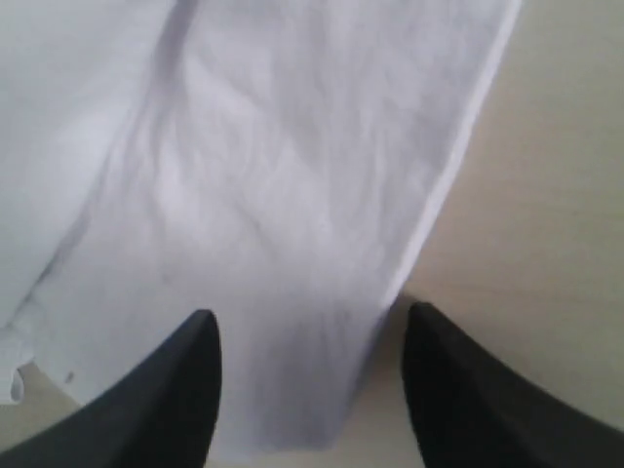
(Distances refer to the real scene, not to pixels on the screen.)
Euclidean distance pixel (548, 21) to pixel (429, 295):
66 millimeters
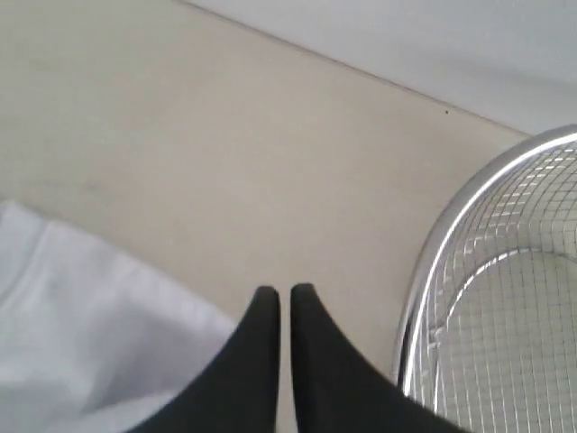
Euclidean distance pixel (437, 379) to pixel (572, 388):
76 millimeters
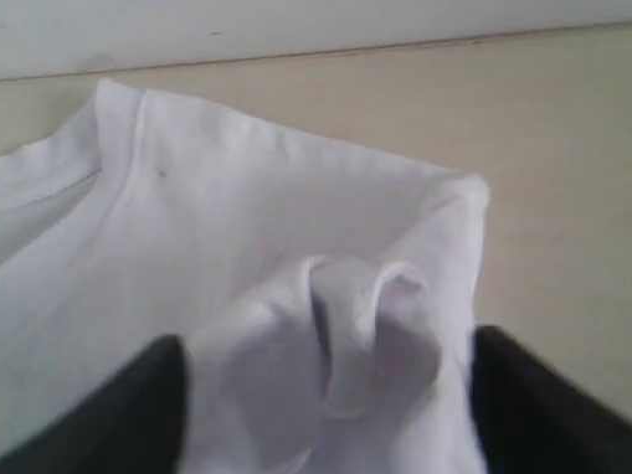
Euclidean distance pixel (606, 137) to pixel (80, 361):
167 millimeters
